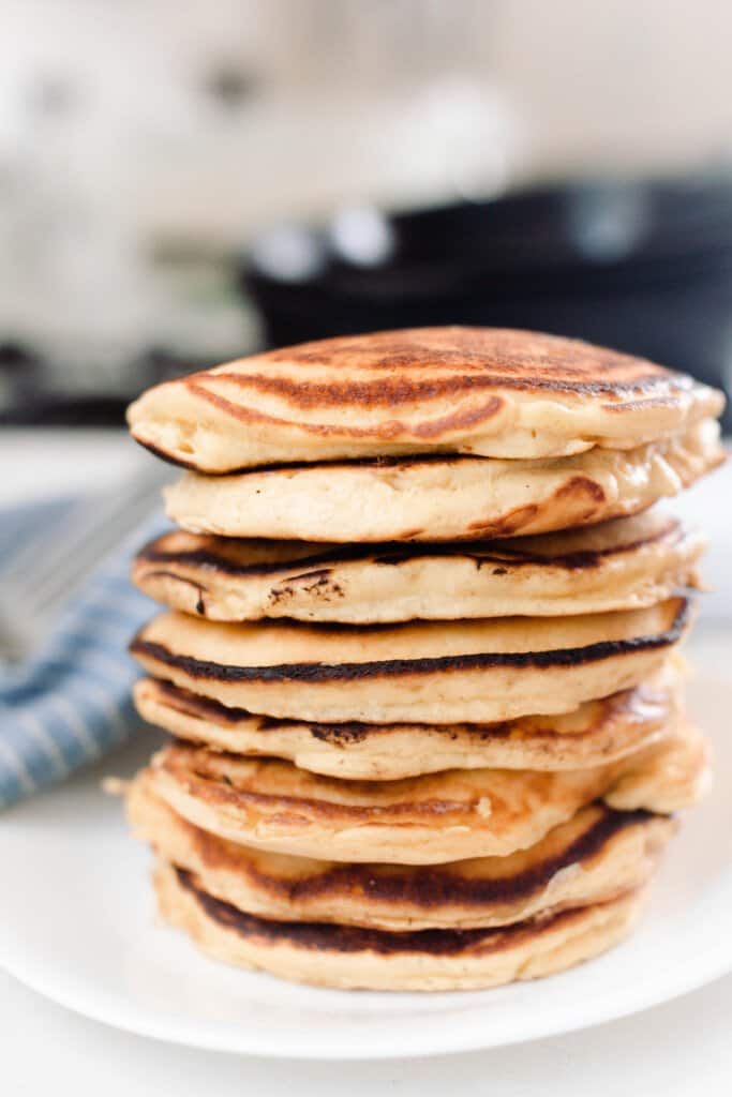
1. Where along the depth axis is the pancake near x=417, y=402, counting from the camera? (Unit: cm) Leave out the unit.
31.2
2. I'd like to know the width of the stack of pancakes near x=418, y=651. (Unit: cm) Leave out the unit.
10.9
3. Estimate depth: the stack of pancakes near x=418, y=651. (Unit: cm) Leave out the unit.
32.1
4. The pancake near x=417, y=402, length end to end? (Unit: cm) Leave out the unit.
11.2
